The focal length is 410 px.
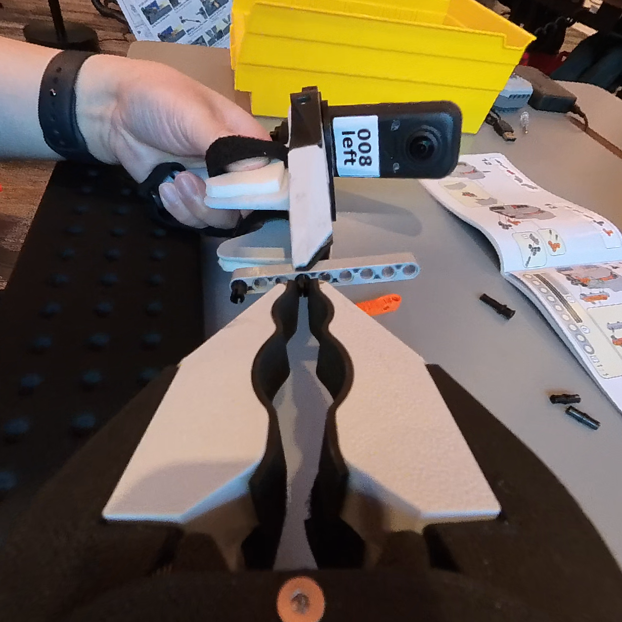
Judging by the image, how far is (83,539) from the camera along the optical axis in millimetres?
60

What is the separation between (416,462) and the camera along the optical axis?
0.072 metres

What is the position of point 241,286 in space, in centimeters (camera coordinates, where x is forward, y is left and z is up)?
(16.0, 2.7, 0.9)

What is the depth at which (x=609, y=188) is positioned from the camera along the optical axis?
17.21 inches

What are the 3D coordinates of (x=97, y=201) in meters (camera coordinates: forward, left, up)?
(0.264, 0.138, 0.070)

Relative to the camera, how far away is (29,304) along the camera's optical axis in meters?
0.200

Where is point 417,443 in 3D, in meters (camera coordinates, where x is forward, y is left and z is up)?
(0.075, -0.020, -0.025)

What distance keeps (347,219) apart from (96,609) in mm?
307

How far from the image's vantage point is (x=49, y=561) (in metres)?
0.057

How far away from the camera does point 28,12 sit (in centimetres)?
271.6

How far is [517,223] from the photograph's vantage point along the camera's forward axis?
33.1cm

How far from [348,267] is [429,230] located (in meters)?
0.209

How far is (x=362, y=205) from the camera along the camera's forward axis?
34.7 centimetres

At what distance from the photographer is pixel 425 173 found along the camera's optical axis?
10.60 inches

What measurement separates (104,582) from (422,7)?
2.249ft

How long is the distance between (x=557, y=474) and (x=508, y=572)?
0.587 ft
